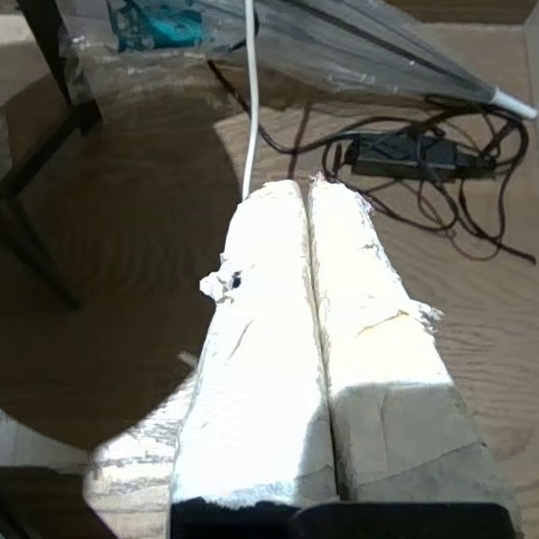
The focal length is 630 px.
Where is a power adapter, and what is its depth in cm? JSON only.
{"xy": [388, 154], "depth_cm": 56.5}
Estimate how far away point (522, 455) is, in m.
0.482
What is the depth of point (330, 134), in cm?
58.2
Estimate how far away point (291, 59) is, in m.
0.566
